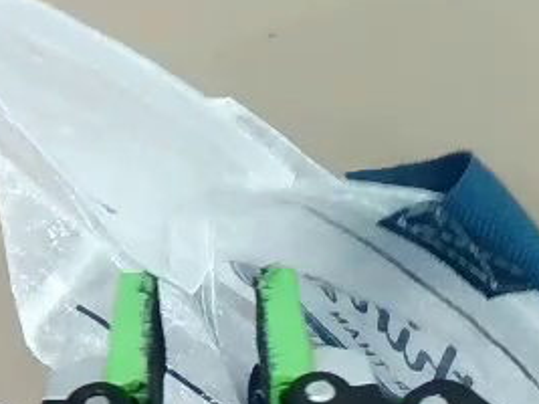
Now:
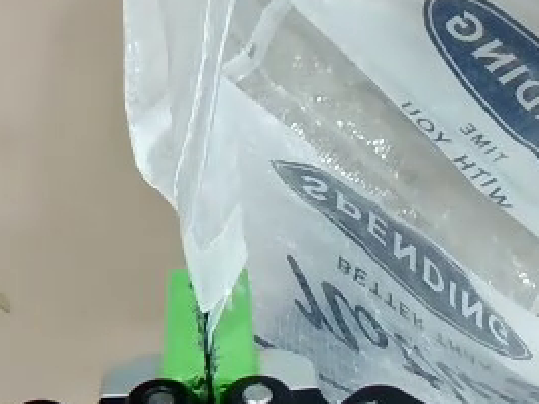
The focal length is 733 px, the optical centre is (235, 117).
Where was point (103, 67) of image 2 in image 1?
out of view
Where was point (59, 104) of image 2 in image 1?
out of view
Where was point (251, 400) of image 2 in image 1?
on the gripper
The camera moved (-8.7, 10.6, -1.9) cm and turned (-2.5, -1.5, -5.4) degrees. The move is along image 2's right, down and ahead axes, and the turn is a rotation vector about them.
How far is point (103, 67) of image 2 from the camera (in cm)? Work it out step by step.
In image 1: out of view, so can't triangulate
Estimated depth ≈ 36.5 cm
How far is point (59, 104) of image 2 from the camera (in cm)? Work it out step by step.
In image 1: out of view, so can't triangulate
Estimated depth ≈ 36.2 cm
